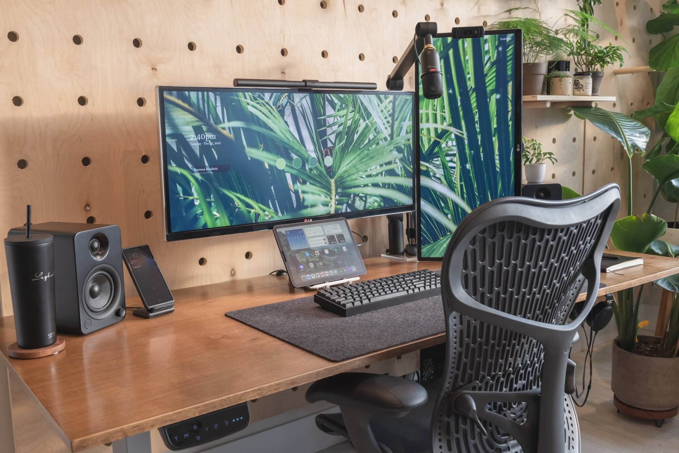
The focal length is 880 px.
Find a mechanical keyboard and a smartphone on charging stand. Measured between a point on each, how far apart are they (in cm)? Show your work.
Mechanical keyboard: at (379, 292), depth ≈ 200.8 cm
Smartphone on charging stand: at (148, 282), depth ≈ 197.9 cm
Offset in the image plane ≈ 52.0 cm
Depth offset = 200.8 - 197.9 = 2.9 cm
Straight-line distance = √(offset in the image plane² + depth offset²) = √(52.0² + 2.9²) = 52.1 cm
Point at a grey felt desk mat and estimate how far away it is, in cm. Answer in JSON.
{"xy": [345, 330], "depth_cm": 182.1}
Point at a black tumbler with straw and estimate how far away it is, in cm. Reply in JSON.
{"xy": [32, 287], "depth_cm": 170.1}
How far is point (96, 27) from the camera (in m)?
2.076
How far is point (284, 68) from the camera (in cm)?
240.3
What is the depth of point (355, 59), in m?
2.552
